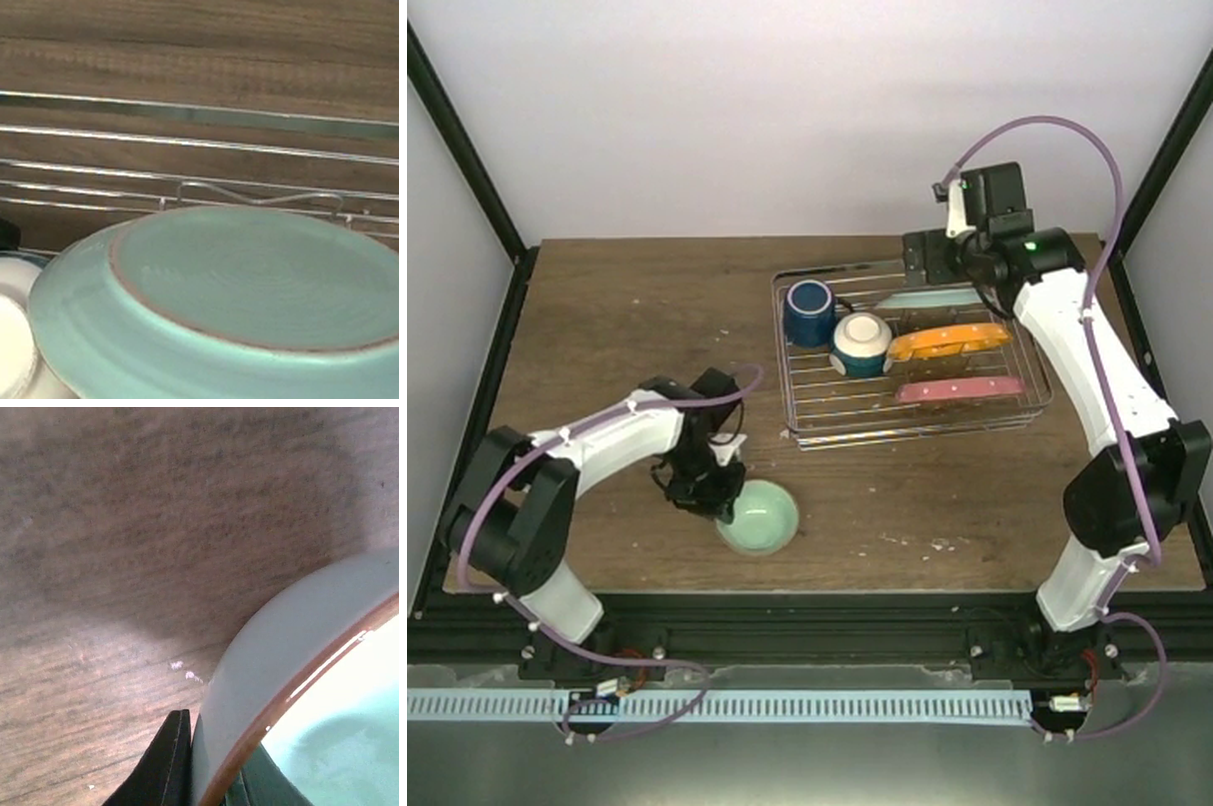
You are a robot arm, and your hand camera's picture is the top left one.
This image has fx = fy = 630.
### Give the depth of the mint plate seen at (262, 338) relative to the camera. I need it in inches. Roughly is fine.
9 in.

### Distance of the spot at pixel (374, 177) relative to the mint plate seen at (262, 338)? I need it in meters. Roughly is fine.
0.22 m.

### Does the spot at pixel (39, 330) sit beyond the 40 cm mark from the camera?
No.

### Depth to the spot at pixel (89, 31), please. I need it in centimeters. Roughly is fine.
44 cm.

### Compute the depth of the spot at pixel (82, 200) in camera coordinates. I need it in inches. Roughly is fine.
16 in.

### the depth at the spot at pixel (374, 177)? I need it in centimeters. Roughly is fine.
41 cm.

